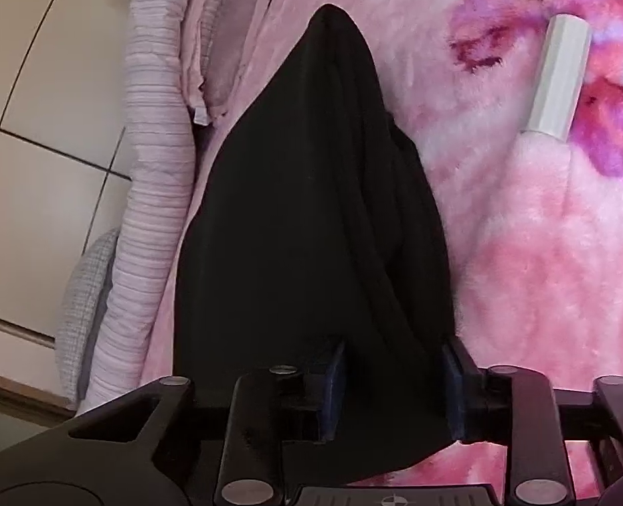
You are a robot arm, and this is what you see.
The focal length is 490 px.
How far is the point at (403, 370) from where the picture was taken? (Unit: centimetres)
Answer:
12.8
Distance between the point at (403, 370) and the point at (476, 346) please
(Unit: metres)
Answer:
0.048
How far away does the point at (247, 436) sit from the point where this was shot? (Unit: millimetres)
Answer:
74
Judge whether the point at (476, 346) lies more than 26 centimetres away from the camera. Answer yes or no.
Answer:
No
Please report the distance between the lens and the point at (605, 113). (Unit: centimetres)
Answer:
15.9
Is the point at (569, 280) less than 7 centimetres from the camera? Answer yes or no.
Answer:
No
